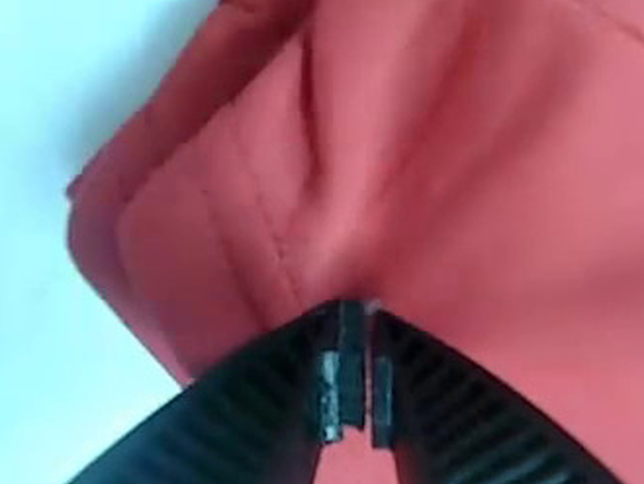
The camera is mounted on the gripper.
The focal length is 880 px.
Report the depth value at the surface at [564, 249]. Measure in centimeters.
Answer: 12.5 centimeters
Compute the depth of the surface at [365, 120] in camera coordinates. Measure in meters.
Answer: 0.116 meters
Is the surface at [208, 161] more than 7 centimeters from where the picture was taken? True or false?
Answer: True
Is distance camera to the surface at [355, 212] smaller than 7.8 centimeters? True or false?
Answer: False
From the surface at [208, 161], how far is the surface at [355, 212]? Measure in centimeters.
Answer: 2.1 centimeters
